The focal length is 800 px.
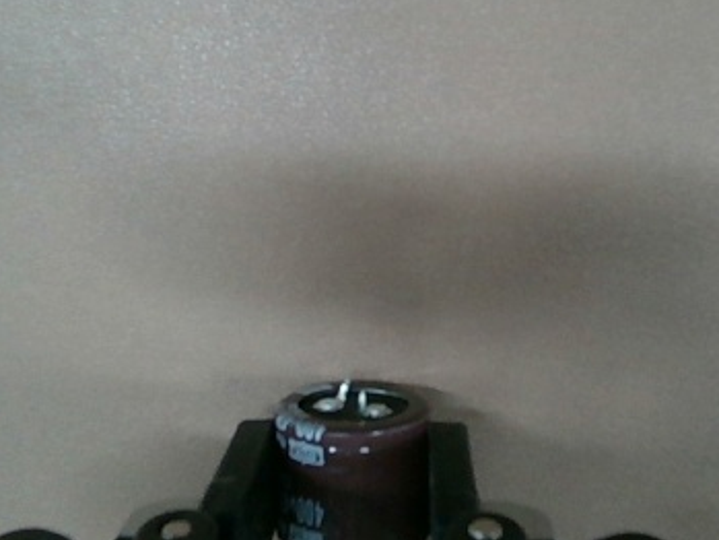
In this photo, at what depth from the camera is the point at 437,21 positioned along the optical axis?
16.0cm

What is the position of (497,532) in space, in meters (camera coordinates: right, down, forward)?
(0.020, 0.038, 0.120)

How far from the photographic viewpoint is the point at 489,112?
16.2 centimetres

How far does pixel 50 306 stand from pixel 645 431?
0.425 feet

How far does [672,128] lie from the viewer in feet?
0.53

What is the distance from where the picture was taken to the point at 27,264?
174 mm

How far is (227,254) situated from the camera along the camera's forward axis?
0.17 metres

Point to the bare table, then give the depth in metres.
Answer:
[394, 1], 0.160 metres

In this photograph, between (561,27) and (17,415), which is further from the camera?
(17,415)

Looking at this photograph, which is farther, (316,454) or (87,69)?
(87,69)

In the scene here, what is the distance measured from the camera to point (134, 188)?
170mm

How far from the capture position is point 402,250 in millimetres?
168

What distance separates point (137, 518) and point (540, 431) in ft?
0.28

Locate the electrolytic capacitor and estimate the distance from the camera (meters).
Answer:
(351, 518), 0.145 meters

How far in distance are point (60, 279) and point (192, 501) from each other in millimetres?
56

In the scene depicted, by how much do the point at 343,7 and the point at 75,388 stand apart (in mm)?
99

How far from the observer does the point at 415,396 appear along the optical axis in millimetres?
164

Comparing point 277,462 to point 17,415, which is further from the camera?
point 17,415

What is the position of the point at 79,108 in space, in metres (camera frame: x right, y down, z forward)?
(-0.059, -0.034, 0.168)
